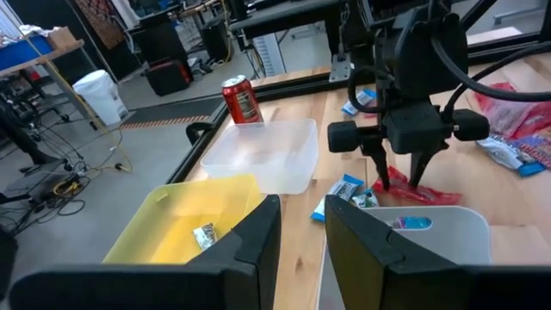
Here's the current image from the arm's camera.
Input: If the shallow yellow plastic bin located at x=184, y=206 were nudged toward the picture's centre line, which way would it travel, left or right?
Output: right
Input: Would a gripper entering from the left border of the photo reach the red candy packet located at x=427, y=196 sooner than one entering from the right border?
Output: no
